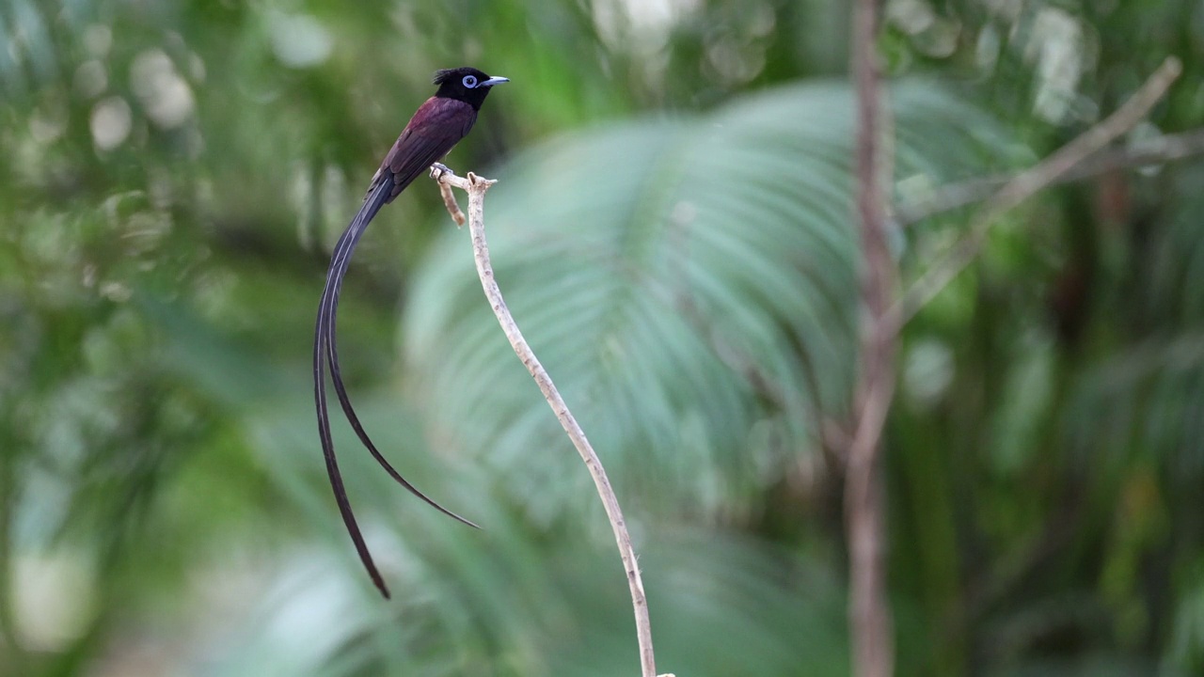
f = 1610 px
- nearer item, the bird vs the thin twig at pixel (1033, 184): The bird
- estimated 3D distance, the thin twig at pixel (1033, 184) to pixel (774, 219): 0.5 m
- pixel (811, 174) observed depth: 2.3 m
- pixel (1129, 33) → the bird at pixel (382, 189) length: 2.0 m
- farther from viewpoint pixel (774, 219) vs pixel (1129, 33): Pixel (1129, 33)
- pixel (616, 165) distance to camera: 2.4 m
